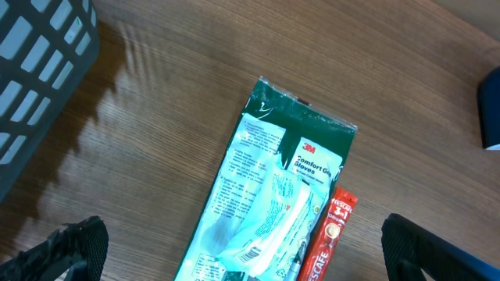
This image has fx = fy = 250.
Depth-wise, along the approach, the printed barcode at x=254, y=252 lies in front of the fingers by 10 cm.
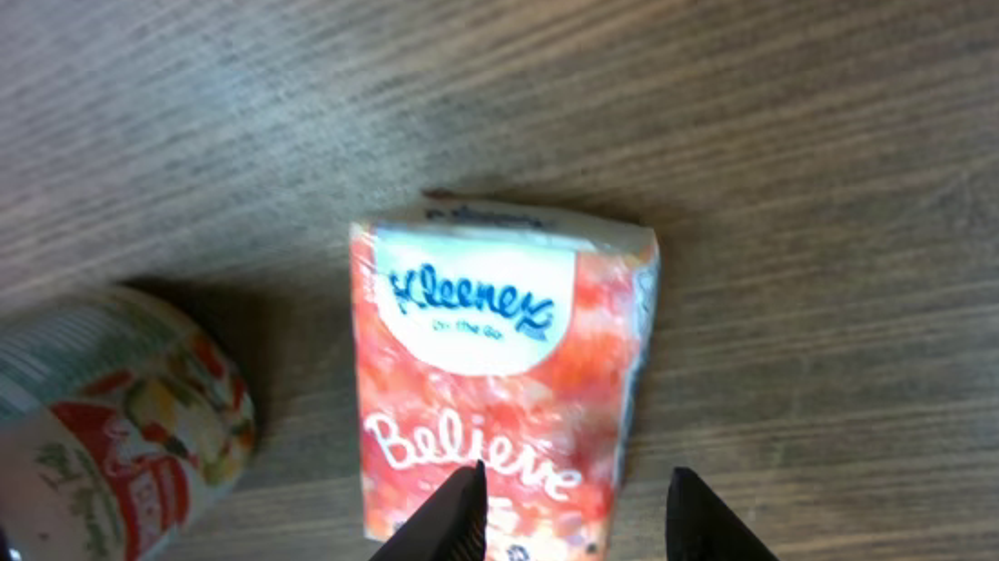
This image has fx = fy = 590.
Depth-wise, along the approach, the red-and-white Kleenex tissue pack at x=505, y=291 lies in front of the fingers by 2 cm.
